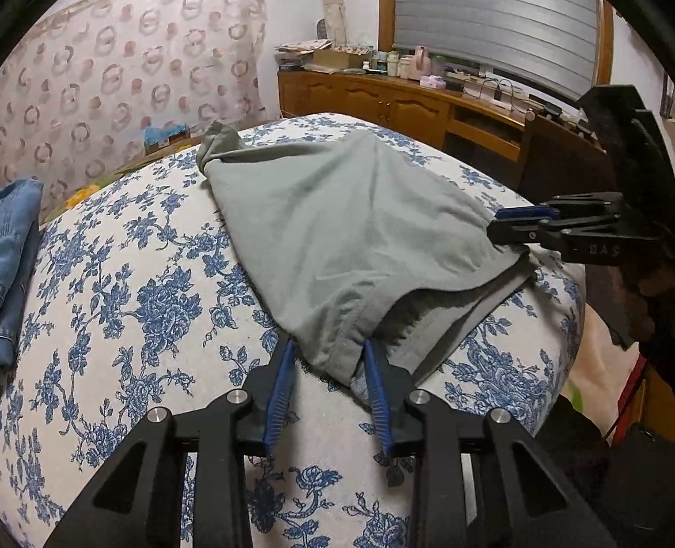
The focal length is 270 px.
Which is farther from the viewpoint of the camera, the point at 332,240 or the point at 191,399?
the point at 332,240

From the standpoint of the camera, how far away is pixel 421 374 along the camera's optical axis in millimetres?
128

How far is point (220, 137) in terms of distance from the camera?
235 millimetres

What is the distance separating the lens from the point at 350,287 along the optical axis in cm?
13.3

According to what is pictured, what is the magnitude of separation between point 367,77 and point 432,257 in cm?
159.7

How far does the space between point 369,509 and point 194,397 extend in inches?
3.80

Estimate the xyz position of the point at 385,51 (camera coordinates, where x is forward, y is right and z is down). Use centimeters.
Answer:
(144.7, 35.6, -158.6)

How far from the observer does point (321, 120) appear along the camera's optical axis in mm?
406

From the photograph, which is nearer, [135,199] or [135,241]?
[135,241]

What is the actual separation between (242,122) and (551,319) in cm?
225.7

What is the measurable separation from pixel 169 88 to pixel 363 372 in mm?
2147

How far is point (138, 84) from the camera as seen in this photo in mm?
1128

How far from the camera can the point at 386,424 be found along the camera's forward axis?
7.0 cm

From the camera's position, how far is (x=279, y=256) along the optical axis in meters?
0.17

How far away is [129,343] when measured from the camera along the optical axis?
0.413ft

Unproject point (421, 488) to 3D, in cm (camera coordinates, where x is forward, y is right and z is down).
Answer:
(4.6, 2.0, 4.9)

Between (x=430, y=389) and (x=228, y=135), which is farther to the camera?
(x=228, y=135)

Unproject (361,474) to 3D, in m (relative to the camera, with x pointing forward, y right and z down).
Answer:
(0.094, 0.011, 0.086)

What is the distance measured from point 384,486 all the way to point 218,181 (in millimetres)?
252

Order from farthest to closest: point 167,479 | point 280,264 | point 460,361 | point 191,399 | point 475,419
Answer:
point 280,264, point 460,361, point 191,399, point 475,419, point 167,479

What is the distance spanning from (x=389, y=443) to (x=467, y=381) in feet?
0.27

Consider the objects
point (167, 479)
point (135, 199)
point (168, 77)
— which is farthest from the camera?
point (168, 77)

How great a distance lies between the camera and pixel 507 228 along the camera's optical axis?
16.3 centimetres
